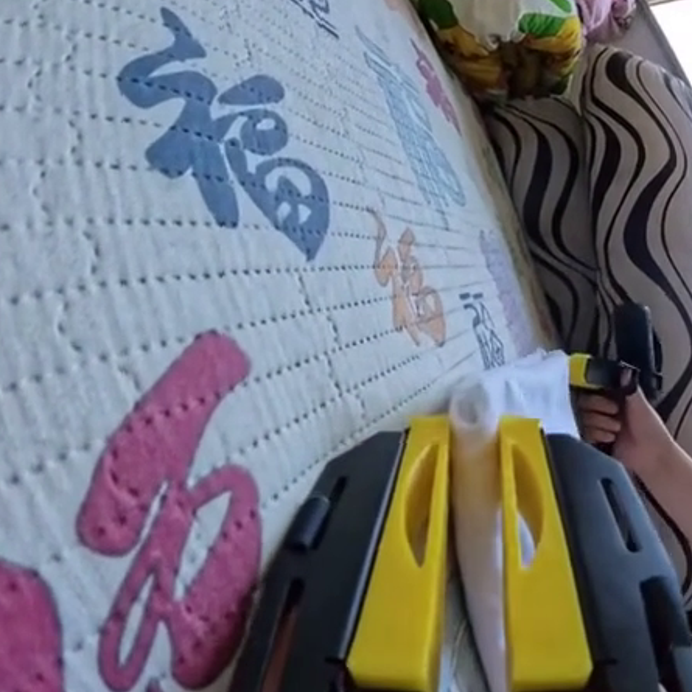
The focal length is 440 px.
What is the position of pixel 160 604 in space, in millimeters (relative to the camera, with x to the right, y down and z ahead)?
(-39, 47, 74)

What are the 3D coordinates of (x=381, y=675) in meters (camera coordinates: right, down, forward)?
(0.002, 0.051, 0.056)

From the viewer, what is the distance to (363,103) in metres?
0.256

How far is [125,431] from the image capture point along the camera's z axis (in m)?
0.084

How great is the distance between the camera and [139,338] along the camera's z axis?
93mm

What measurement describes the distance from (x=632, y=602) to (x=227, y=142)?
162 mm

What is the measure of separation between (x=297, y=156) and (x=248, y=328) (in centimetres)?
8.7

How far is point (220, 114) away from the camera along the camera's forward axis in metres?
0.137

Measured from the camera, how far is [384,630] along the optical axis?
0.209ft

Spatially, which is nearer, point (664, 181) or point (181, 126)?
point (181, 126)

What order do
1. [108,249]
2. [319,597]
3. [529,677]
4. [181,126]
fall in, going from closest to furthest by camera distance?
1. [529,677]
2. [319,597]
3. [108,249]
4. [181,126]

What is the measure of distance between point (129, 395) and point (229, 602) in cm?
4.7

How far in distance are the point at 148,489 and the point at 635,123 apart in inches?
34.34

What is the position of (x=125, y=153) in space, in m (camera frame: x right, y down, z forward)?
(-0.059, -0.049, 0.103)

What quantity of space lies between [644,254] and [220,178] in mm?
691

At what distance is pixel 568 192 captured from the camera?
79.7cm

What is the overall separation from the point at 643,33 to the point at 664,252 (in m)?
0.912

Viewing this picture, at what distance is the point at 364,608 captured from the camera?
0.068 m

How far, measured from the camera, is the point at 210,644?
0.251 ft

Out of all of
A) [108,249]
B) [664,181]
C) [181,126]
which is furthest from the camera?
[664,181]

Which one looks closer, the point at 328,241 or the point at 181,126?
the point at 181,126

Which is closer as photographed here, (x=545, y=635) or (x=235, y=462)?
(x=545, y=635)

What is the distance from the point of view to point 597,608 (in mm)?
56
